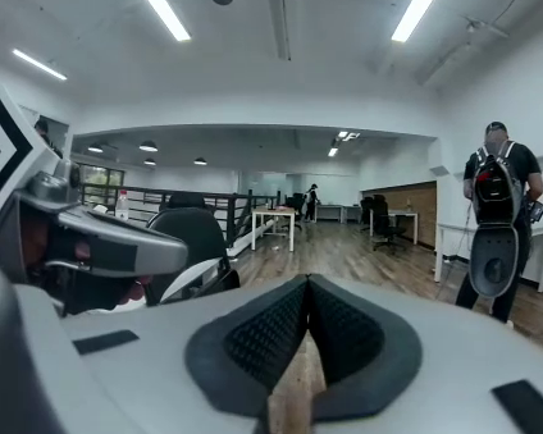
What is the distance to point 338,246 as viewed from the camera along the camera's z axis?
157.46 inches

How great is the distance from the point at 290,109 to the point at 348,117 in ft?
3.213

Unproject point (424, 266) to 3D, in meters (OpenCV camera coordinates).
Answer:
(2.265, 0.868, 2.414)

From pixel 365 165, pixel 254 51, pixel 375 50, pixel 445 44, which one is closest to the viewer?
pixel 445 44

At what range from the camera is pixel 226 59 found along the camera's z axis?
2.826 metres

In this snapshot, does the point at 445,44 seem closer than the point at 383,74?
Yes

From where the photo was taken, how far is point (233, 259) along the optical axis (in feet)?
10.291

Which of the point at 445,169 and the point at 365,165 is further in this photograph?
the point at 365,165

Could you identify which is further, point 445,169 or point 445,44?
point 445,169

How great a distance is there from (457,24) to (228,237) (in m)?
4.619

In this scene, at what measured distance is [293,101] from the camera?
278.2 cm

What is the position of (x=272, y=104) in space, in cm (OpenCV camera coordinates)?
(-4.0, -183.3, 284.7)

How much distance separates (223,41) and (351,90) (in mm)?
2356

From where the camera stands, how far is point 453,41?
1.222 meters

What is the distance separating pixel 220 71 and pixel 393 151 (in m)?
4.699

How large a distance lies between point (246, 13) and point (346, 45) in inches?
64.26

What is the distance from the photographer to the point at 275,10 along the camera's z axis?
1.687 m

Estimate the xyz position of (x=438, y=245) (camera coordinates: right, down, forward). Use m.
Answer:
(1.997, 0.439, 1.865)

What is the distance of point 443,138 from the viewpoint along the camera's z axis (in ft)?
7.491

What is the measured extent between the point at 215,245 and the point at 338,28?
125.27 inches

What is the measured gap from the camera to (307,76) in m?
2.686

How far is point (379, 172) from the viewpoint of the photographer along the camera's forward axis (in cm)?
500.1

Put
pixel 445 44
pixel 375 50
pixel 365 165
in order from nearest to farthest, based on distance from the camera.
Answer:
pixel 445 44
pixel 375 50
pixel 365 165
